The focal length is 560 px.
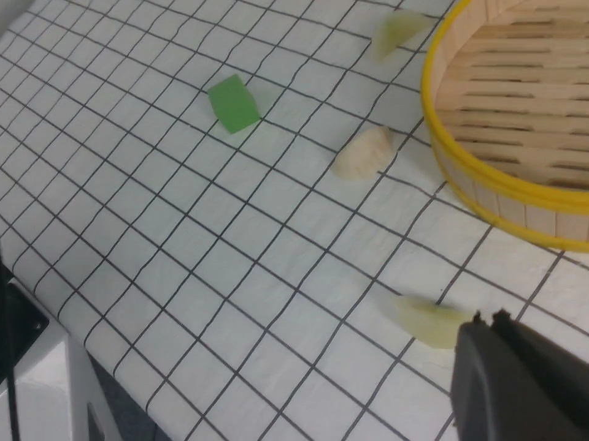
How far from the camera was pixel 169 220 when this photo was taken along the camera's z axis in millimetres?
524

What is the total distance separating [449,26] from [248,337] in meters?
0.279

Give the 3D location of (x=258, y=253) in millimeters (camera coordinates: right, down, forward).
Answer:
(-30, 28, 466)

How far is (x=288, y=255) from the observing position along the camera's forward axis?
45.4cm

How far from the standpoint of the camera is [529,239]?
383 mm

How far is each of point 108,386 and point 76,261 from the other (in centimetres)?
13.2

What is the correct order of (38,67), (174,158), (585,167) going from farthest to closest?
(38,67)
(174,158)
(585,167)

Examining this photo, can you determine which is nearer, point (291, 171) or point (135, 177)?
point (291, 171)

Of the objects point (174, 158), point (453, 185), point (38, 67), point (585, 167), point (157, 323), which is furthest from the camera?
point (38, 67)

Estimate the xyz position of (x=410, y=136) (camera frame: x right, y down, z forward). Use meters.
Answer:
(0.096, -0.069, 0.464)

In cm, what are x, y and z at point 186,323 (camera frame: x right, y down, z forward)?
(-9.0, 8.6, 46.1)

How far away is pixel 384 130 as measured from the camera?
0.463 m

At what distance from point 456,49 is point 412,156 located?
88mm

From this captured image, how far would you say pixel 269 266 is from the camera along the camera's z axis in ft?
1.498

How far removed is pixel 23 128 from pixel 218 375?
17.87 inches

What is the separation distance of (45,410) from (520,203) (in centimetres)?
44.0

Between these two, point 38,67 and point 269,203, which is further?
point 38,67

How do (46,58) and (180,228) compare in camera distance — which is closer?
(180,228)

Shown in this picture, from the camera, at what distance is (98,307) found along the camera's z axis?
0.507 metres

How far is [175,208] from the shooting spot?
1.735ft

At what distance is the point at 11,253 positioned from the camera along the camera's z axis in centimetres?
58.9

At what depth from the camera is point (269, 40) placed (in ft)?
1.941

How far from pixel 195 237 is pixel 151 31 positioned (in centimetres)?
32.0
